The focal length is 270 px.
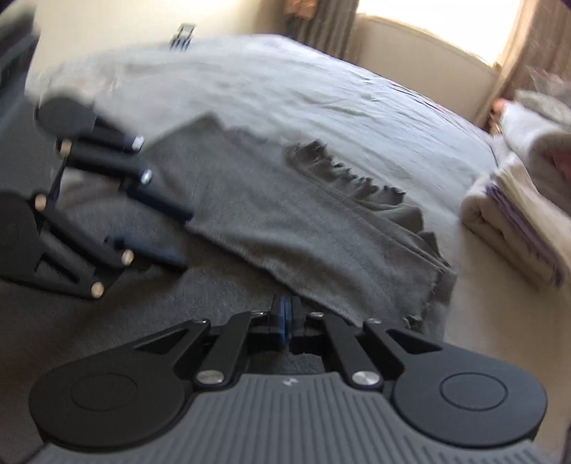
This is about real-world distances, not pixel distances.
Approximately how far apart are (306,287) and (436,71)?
253.6 centimetres

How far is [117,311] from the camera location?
143 mm

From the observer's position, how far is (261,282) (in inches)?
7.28

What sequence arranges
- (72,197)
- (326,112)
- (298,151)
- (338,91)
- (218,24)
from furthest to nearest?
(218,24)
(338,91)
(326,112)
(298,151)
(72,197)

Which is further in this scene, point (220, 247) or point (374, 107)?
point (374, 107)

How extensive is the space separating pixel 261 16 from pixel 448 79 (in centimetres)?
183.8

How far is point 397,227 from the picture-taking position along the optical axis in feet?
0.835

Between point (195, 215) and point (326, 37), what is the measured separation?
2.674 metres

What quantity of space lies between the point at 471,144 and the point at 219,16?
2161 millimetres

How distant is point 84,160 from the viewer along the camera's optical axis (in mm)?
124

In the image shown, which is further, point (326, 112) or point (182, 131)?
point (326, 112)

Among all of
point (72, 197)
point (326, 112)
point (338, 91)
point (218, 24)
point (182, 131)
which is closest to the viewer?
point (72, 197)

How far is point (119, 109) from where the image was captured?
13.66 inches

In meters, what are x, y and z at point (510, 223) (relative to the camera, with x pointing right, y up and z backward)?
(0.295, 0.018, -0.261)

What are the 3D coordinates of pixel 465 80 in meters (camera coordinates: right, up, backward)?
(1.540, 1.361, -1.622)

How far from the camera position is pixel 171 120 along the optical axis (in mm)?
340

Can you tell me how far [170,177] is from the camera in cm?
23.8

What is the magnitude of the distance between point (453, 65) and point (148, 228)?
8.520 feet

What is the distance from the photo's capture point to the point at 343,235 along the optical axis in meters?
0.234

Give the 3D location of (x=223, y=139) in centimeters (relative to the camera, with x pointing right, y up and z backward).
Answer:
(-7.9, 11.8, -29.9)

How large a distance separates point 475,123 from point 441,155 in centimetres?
185.1

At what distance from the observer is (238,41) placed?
1.112 m

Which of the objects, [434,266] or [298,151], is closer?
[434,266]
